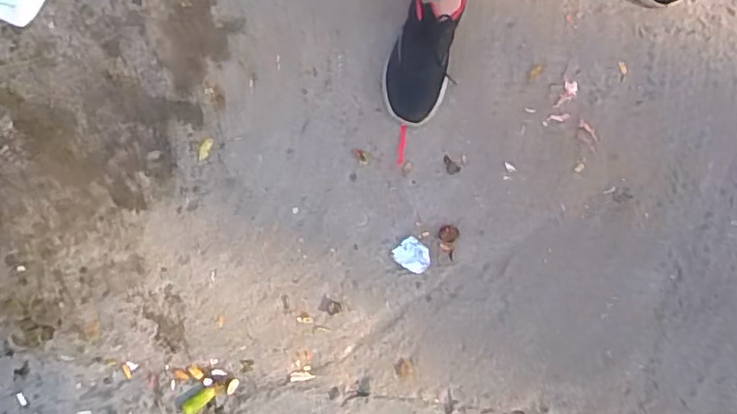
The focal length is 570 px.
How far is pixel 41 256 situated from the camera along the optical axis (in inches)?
34.82

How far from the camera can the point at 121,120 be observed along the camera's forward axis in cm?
92.8

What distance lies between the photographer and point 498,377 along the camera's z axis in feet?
2.715

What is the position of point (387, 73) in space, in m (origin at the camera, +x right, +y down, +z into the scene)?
(0.030, -0.213, 0.917)

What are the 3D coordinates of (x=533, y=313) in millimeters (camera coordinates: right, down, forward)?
(245, 157, 850)

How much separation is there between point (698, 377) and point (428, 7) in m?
0.670

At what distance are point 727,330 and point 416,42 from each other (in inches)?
24.77

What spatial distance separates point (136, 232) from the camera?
88.5 cm

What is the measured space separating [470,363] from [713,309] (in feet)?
1.218

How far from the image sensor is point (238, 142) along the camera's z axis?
92.1 centimetres

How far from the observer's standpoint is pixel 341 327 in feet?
2.779

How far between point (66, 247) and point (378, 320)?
49.3 cm

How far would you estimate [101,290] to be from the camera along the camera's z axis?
866 mm

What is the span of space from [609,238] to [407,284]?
31.7 centimetres

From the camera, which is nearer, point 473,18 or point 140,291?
point 140,291

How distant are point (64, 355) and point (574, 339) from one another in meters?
0.748

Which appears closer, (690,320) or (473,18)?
(690,320)

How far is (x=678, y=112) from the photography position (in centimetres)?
93.4

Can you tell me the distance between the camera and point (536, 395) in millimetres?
821

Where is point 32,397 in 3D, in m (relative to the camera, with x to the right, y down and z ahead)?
(-0.483, 0.273, 0.824)
